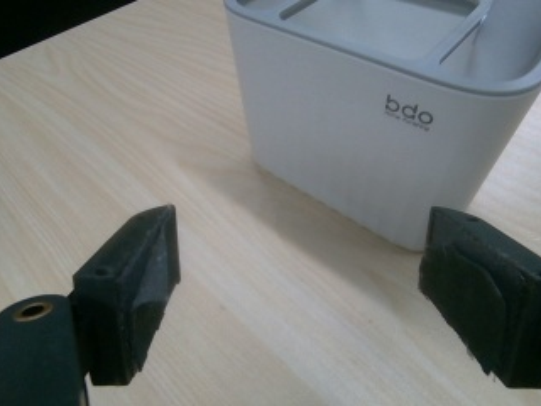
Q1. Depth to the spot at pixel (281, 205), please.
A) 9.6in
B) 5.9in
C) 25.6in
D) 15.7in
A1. A

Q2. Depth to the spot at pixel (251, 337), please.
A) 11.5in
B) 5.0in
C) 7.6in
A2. C

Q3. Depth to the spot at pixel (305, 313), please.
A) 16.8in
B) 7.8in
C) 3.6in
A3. B

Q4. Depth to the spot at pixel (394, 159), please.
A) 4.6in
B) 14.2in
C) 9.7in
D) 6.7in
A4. D

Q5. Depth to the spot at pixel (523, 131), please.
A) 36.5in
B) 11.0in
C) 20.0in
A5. B

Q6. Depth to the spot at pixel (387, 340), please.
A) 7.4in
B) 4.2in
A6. A

